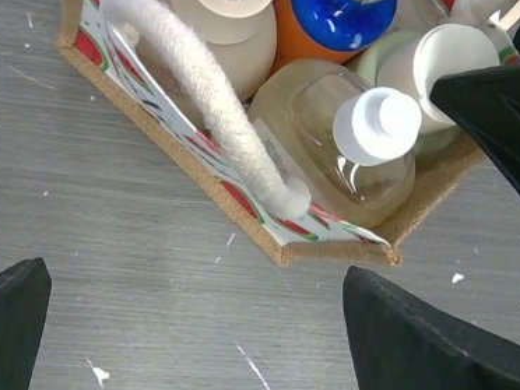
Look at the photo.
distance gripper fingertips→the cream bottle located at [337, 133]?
about 4.3 inches
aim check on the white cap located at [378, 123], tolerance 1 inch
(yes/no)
no
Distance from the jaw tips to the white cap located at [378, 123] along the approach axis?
about 3.2 inches
